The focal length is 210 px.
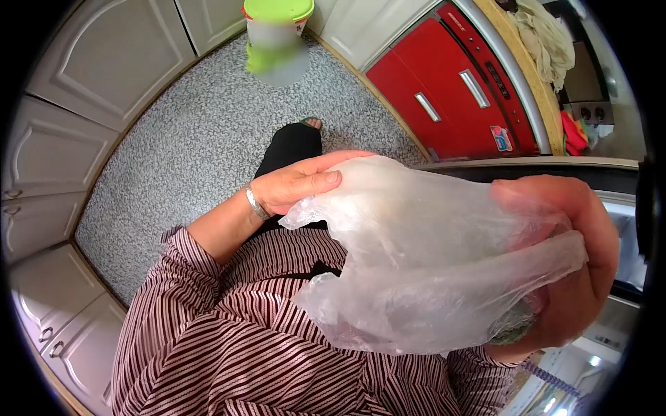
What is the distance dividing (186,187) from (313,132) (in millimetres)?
617

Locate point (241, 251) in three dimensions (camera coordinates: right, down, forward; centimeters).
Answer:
(-15.7, 7.6, 36.3)

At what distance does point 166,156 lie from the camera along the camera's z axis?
2.346ft

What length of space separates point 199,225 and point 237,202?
0.070 metres

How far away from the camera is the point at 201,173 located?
773 mm

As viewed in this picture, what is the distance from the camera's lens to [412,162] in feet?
3.407

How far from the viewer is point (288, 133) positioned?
1.527 feet

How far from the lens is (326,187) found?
23.5cm

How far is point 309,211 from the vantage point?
23.1 centimetres

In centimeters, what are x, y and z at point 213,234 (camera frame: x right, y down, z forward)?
(-16.1, 3.6, 27.2)

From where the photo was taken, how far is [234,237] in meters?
0.288

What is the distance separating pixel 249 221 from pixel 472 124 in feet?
2.635

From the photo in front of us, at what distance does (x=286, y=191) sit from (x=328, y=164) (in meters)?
0.066

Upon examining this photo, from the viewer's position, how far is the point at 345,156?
0.282m

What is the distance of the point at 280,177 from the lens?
0.863ft

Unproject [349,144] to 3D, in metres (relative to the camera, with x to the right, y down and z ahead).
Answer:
(0.101, -0.296, 0.936)
